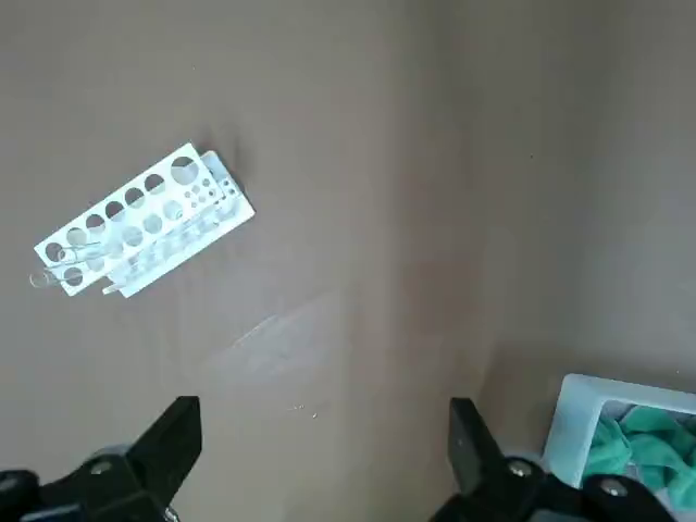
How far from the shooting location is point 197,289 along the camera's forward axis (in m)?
0.590

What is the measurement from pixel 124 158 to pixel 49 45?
0.161 metres

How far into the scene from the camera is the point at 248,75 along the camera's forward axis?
1.768 ft

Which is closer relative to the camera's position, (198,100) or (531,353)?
(198,100)

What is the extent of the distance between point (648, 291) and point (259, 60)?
2.037ft

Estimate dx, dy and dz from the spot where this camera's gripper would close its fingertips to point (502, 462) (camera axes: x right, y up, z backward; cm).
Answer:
(4.5, 0.3, 5.5)

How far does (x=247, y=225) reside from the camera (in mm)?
574

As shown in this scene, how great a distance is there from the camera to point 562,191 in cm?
56.8

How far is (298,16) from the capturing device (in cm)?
52.7

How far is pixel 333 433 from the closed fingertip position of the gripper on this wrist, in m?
0.514

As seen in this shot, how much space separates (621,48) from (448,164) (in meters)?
0.261

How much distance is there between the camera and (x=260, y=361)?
609 mm

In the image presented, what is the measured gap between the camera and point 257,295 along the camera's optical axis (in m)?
0.591

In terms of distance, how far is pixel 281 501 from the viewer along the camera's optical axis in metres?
0.650

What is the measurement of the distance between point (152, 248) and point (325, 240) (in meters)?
0.234

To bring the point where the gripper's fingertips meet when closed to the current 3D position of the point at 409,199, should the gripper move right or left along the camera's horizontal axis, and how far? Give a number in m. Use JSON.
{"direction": "right", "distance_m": 0.088}

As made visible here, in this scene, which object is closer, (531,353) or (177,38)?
(177,38)

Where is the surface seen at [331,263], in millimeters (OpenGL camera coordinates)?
(-26, 5, -584)

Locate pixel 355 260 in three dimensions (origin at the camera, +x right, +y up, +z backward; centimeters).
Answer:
(0.7, 0.9, -58.4)

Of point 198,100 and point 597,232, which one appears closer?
point 198,100

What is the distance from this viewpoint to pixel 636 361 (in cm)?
61.4

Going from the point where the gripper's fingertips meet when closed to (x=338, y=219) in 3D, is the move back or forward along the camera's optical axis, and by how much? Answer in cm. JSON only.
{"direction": "forward", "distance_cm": 41.8}

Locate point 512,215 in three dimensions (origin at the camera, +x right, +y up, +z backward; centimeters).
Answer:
(22.2, 7.0, -57.4)

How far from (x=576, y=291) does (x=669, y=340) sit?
0.161 metres
